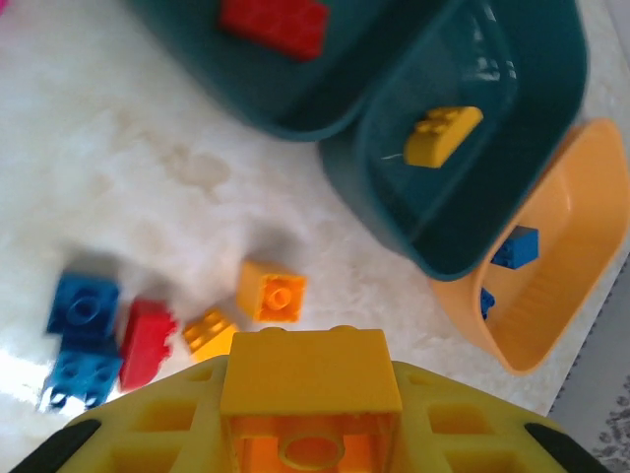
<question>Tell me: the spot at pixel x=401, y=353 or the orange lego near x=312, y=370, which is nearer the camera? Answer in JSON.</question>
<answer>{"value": "orange lego near x=312, y=370"}</answer>
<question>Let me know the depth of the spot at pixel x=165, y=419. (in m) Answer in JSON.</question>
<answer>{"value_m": 0.069}</answer>
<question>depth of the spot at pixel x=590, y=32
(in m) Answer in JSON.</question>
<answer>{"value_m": 0.429}</answer>
